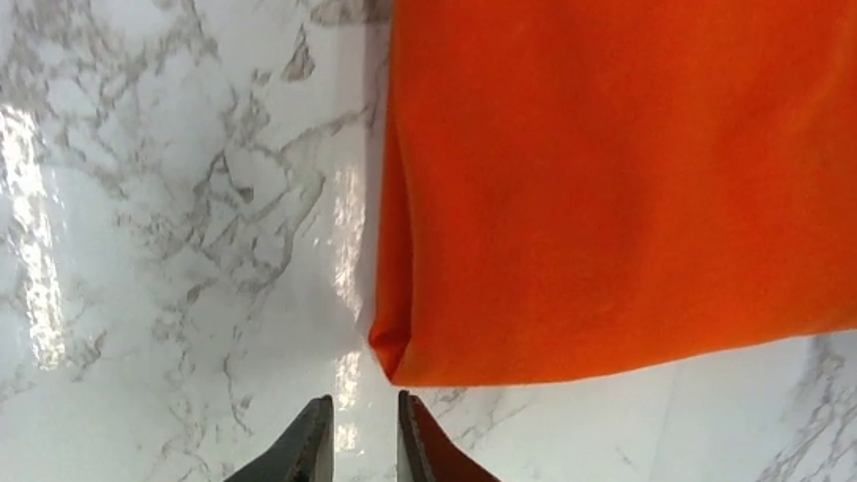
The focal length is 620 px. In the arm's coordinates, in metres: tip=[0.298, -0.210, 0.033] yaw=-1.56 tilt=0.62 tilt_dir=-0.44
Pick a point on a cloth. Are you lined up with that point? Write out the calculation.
Cloth: at (624, 183)
Spot straight below the gripper: (338, 375)
Offset right in the picture: about 0.062 m
Offset up in the picture: about 0.052 m
Picture right, in the arm's axes = (cos(yaw), sin(yaw)) = (cos(-1.56), sin(-1.56)) = (0.011, -1.000)
Picture up, in the arm's axes = (-sin(yaw), cos(yaw)) = (1.000, 0.011)
Move = offset right * picture right + offset up * picture up = 0.062 * (0.011, -1.000) + 0.052 * (1.000, 0.011) = (0.053, -0.061) m
Target = tip + move = (0.298, -0.210) + (0.053, -0.061) = (0.351, -0.271) m
Distance to move = sqrt(0.053^2 + (-0.061)^2) = 0.081 m
Lined up (within 0.02 m)? 0.081 >= 0.02, so no
